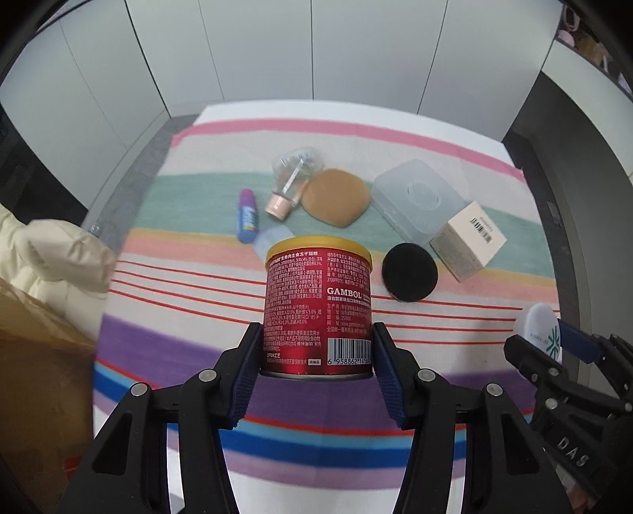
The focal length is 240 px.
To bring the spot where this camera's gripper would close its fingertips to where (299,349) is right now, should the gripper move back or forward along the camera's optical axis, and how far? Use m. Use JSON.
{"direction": "back", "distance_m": 0.041}

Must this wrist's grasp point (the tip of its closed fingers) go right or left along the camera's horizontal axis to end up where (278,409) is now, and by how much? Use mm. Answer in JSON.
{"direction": "left", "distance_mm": 29}

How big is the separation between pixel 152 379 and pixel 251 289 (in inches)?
5.21

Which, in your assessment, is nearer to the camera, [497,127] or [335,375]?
[335,375]

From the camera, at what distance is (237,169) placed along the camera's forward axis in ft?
0.85

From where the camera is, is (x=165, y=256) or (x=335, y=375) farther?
(x=165, y=256)

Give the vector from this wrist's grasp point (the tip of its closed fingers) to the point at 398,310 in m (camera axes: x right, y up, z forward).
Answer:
(0.072, -0.002, 0.066)

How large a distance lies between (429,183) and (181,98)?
1.40 meters

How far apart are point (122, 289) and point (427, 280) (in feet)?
1.02

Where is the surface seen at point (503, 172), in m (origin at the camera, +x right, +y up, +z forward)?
(0.286, 0.143, 0.265)

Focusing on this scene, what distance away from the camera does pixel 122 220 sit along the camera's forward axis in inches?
31.45

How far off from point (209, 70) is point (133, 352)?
4.001ft

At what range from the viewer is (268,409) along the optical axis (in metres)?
0.17

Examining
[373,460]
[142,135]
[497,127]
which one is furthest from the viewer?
[142,135]

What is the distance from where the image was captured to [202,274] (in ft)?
0.69

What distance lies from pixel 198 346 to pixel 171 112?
1.50 metres

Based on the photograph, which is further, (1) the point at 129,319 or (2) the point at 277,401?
(1) the point at 129,319

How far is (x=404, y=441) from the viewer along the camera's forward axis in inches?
6.03

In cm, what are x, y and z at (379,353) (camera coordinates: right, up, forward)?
(2.7, -3.6, 9.5)

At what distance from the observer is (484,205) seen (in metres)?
0.24

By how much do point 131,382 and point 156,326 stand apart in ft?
0.22

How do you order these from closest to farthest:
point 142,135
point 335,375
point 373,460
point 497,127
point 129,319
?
point 335,375, point 373,460, point 129,319, point 497,127, point 142,135

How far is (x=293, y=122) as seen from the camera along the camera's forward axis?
0.958ft

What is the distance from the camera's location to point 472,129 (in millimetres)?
791

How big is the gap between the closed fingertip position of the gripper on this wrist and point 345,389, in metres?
0.08

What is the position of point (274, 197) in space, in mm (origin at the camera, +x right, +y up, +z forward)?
(-37, 64, 216)

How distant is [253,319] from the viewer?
19.5 cm
